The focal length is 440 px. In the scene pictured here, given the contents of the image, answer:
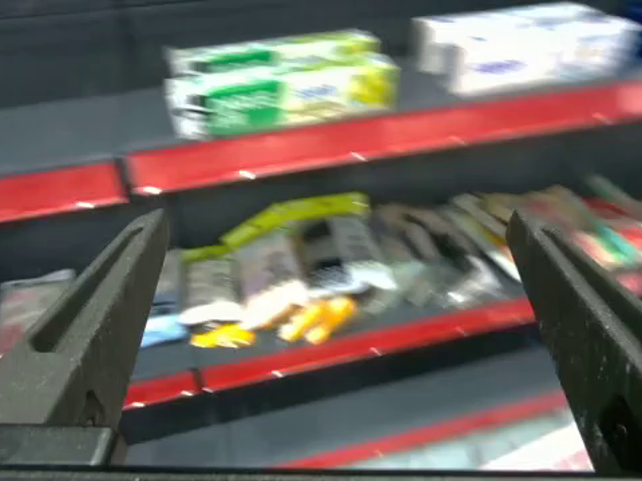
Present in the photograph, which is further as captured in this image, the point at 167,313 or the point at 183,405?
the point at 183,405

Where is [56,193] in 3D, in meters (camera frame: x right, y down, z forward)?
(-0.263, -0.047, 0.423)

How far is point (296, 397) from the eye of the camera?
1.074 meters

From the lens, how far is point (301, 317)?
0.745m

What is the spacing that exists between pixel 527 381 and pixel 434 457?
297 millimetres

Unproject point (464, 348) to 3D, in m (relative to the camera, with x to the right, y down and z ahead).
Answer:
(0.363, 0.279, 1.155)

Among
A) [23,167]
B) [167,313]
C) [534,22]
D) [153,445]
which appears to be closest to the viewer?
[23,167]

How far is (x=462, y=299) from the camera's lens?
812 millimetres

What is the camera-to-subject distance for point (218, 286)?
795mm

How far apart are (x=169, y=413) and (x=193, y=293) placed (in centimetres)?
43.1

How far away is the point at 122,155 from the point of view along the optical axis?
1.402 ft

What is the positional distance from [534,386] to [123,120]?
1070 millimetres

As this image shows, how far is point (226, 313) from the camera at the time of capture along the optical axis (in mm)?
757

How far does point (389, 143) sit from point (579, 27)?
263mm

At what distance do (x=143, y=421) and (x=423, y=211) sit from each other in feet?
2.656

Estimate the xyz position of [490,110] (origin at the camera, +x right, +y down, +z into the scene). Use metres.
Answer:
(0.187, -0.146, 0.506)

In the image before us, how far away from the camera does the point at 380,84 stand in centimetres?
46.8

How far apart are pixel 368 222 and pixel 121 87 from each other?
19.77 inches

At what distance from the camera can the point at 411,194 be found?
3.220 feet

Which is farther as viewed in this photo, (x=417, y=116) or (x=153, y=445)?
(x=153, y=445)

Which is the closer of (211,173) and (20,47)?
(211,173)

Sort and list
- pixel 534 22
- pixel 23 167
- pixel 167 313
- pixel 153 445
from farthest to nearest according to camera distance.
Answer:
1. pixel 153 445
2. pixel 167 313
3. pixel 534 22
4. pixel 23 167

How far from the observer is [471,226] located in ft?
3.041
